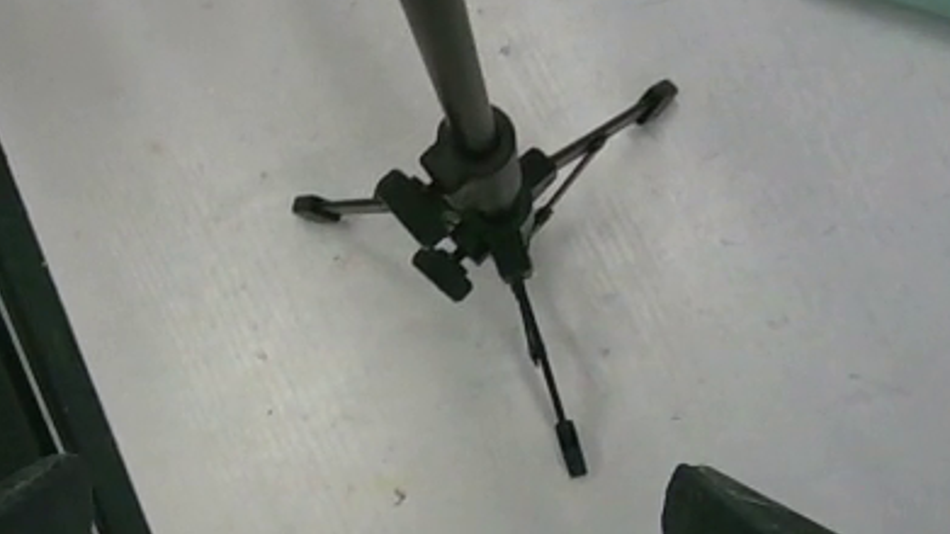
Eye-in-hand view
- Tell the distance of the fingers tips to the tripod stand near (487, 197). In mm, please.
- approx 131 millimeters
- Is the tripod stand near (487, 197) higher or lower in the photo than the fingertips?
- higher
